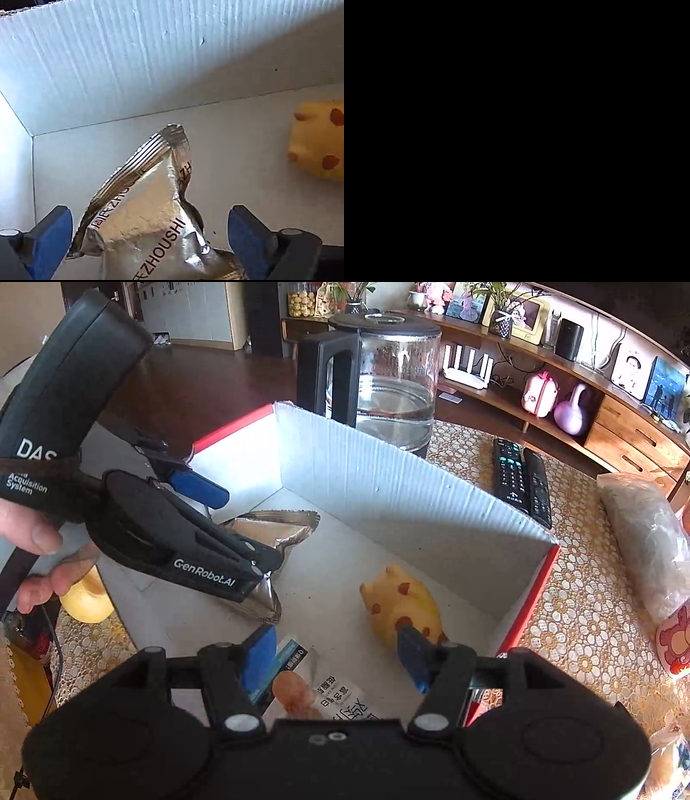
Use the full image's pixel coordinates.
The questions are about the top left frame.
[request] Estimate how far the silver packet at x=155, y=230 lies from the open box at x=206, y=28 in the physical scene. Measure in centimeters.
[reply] About 11.5 centimeters.
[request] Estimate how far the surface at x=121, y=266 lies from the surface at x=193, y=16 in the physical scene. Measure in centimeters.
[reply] About 13.6 centimeters.
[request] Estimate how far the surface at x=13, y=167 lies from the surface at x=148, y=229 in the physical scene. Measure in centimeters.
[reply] About 9.7 centimeters.
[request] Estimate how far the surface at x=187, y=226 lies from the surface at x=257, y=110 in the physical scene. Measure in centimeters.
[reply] About 11.6 centimeters.
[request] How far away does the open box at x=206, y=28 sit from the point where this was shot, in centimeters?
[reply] 21.0 centimeters.
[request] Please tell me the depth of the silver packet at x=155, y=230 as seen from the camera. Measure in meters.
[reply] The depth is 0.183 meters.
